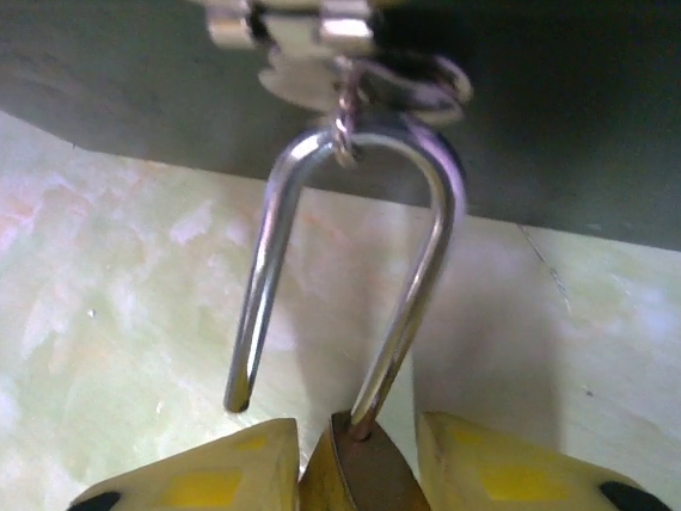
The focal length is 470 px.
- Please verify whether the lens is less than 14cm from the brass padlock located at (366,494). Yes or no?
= yes
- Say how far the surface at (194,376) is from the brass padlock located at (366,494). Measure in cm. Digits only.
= 6.0
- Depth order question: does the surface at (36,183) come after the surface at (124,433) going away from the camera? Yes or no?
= yes
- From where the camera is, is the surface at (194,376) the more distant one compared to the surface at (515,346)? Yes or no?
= yes
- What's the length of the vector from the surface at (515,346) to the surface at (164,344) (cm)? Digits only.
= 8.6
